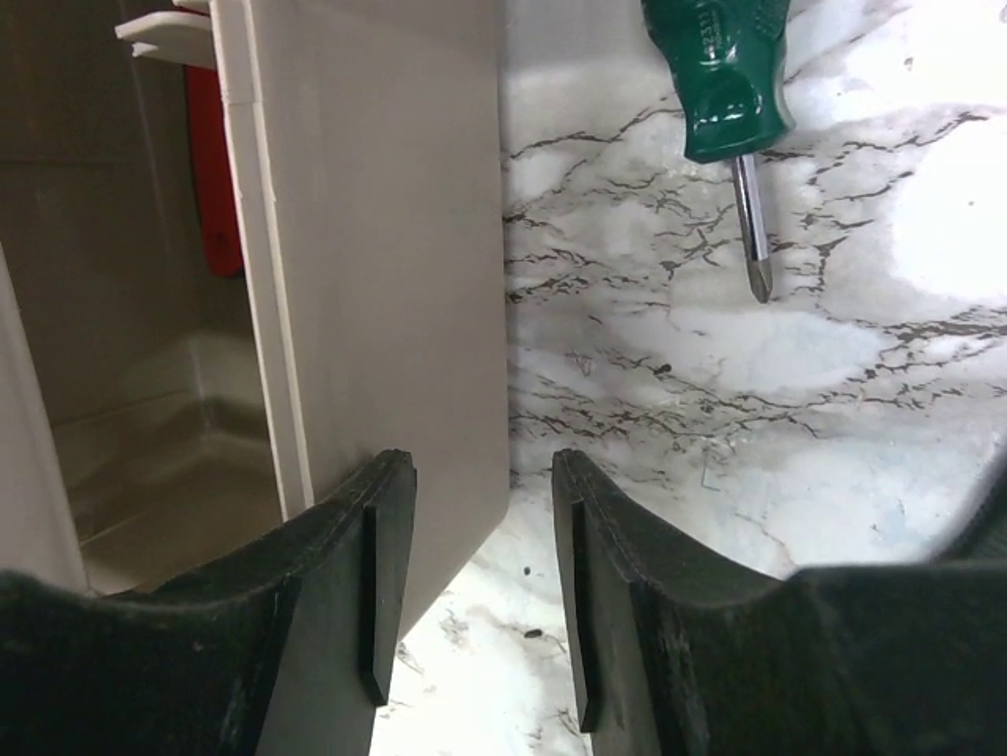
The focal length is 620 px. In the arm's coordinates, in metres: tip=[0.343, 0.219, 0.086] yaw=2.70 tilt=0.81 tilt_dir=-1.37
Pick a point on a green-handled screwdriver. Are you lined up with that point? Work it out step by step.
Green-handled screwdriver: pixel (721, 48)
Going straight down, the gripper lands at: (600, 395)
Error right in the image: about 0.040 m
Error up in the image: about 0.094 m
Image right, in the arm's axes = (cos(yaw), sin(yaw)) = (cos(2.70), sin(2.70)) = (-0.904, 0.427)
Image up, in the arm's axes = (-sin(yaw), cos(yaw)) = (-0.427, -0.904)
Move = error right * image right + error up * image up = 0.040 * (-0.904, 0.427) + 0.094 * (-0.427, -0.904) = (-0.076, -0.068) m
Target = tip + move = (0.343, 0.219) + (-0.076, -0.068) = (0.267, 0.151) m
Distance to move = sqrt((-0.076)^2 + (-0.068)^2) = 0.102 m
Lined up (within 0.02 m)? 0.102 >= 0.02, so no
